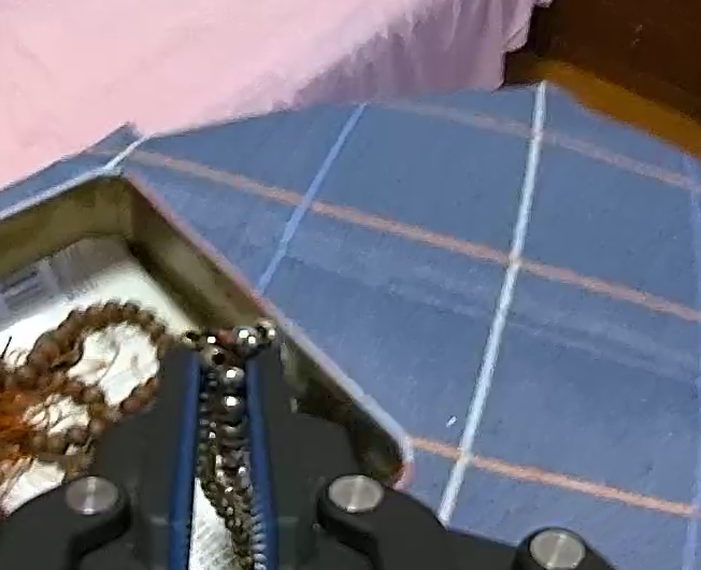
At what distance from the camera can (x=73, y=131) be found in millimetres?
540

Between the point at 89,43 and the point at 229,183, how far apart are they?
19.17 inches

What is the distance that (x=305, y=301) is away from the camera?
24.9cm

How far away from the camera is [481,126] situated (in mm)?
323

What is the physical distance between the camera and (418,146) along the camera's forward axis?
1.010 ft

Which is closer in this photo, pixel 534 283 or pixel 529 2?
pixel 534 283

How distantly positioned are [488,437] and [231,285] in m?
0.101

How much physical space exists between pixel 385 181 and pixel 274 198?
0.165 ft

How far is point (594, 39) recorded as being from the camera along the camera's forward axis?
1508 mm

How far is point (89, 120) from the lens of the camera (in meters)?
0.554

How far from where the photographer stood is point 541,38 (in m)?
1.579

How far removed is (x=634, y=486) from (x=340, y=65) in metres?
0.612

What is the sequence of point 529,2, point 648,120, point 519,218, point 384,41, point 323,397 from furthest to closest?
point 648,120 → point 529,2 → point 384,41 → point 519,218 → point 323,397

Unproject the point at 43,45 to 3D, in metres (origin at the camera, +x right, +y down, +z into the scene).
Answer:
(-0.338, -0.266, 0.643)

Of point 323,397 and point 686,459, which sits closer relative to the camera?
point 323,397

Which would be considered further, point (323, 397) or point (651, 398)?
point (651, 398)

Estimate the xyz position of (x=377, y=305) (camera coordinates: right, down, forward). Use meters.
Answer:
(0.010, 0.008, 0.250)

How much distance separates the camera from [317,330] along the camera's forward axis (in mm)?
241

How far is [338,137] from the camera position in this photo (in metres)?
0.309

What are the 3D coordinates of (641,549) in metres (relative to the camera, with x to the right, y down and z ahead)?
(0.100, 0.089, 0.193)

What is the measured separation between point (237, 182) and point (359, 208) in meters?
0.055

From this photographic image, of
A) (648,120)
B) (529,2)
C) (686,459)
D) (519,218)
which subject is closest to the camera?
(686,459)

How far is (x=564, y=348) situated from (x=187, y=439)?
18.6cm
